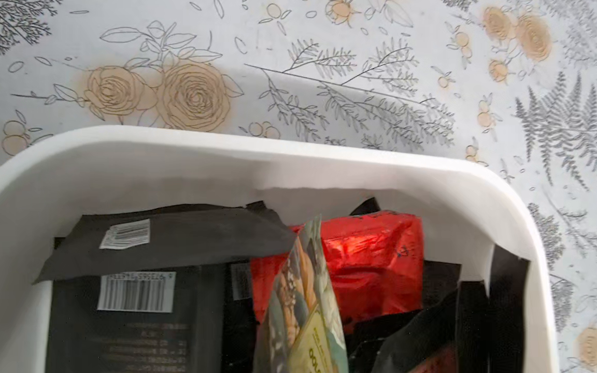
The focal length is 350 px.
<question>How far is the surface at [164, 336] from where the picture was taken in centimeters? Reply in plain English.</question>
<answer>Close to 14.1 cm.</answer>
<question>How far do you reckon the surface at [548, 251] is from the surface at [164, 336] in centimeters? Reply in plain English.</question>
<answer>Roughly 27.9 cm in a straight line.</answer>
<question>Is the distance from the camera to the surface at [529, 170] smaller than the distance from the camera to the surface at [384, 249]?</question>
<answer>No.</answer>
